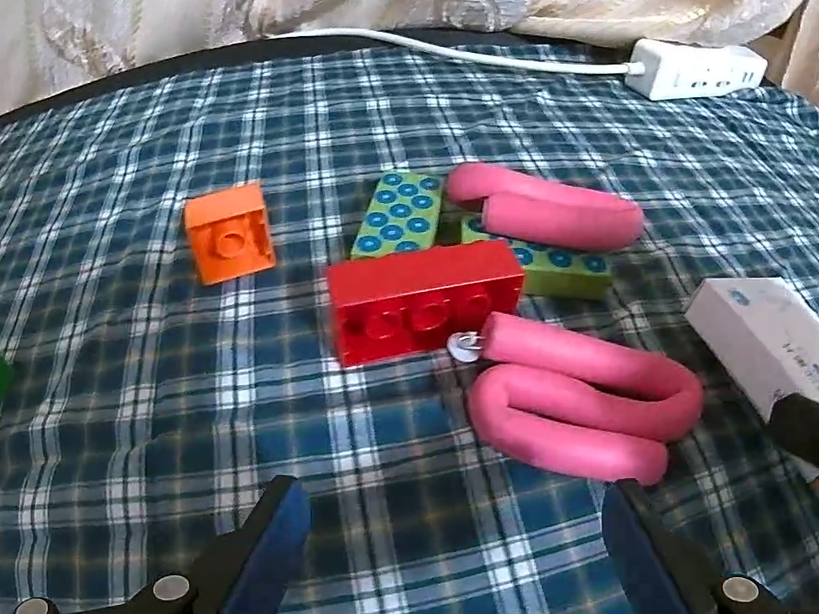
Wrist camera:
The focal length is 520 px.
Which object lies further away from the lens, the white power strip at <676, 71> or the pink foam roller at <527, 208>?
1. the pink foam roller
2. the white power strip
2
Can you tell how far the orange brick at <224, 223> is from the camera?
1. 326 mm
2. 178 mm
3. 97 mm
2
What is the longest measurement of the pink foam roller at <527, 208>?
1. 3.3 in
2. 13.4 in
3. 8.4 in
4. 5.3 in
1
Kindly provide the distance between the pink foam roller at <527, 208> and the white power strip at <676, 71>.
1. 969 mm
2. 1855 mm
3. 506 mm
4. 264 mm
4
